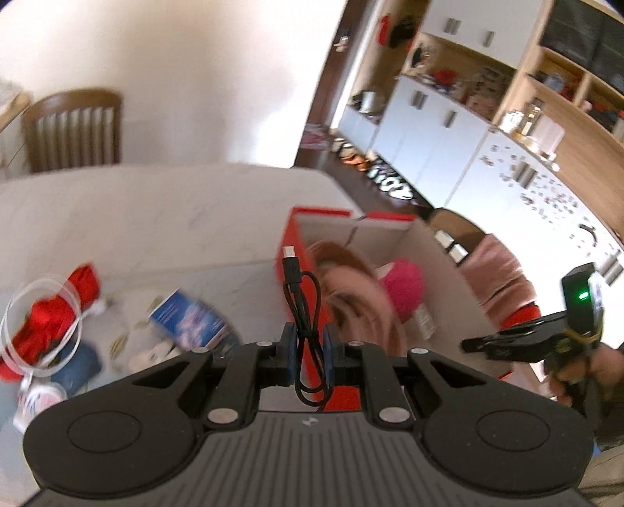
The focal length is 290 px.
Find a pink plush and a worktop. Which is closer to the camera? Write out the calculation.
Pink plush: at (401, 288), depth ≈ 36.1 cm
Worktop: at (156, 218), depth ≈ 43.5 cm
Comparison: 36.1 < 43.5
Closer: pink plush
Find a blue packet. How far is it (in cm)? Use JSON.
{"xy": [187, 322], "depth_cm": 30.2}
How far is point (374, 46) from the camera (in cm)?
238.7
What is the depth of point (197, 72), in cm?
94.9
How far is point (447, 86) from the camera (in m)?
2.038
